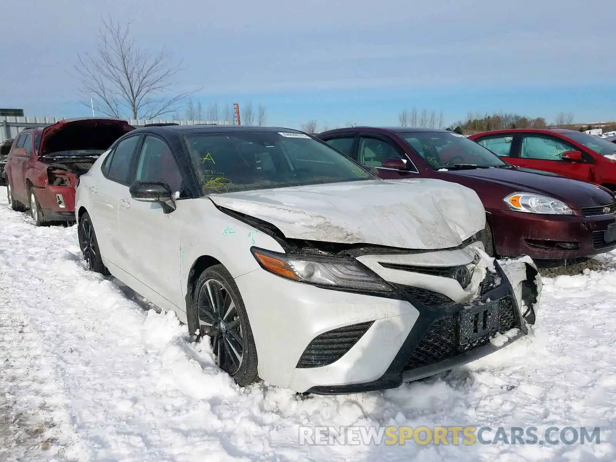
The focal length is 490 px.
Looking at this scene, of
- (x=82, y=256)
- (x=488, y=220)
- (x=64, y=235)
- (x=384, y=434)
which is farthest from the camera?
(x=64, y=235)

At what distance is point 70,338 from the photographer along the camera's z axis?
362 cm

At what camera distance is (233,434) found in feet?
8.07

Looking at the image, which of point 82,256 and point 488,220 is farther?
point 82,256

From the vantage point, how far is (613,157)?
25.0 feet

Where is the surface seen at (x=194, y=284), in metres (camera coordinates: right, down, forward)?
(-0.73, 0.34, 3.19)

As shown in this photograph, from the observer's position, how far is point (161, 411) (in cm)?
267

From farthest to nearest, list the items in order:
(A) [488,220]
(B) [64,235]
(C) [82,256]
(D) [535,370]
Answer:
(B) [64,235] → (C) [82,256] → (A) [488,220] → (D) [535,370]

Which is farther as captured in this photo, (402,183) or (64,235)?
(64,235)

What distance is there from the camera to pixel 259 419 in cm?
259

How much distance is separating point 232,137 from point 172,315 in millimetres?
1415

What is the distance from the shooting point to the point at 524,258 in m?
3.45

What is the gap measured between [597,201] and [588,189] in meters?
0.20

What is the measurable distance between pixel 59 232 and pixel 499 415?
23.1 ft

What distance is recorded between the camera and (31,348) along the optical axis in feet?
11.5

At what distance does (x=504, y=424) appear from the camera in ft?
8.28

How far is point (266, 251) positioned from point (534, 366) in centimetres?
188

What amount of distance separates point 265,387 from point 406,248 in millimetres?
1162

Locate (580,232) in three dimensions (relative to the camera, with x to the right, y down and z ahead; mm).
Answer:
(2508, 12, 4555)

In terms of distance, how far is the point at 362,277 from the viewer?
2500 mm

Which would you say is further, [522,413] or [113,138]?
[113,138]

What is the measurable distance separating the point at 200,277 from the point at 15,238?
5479mm

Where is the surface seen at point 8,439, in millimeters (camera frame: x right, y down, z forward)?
(-1508, 1049, 2484)
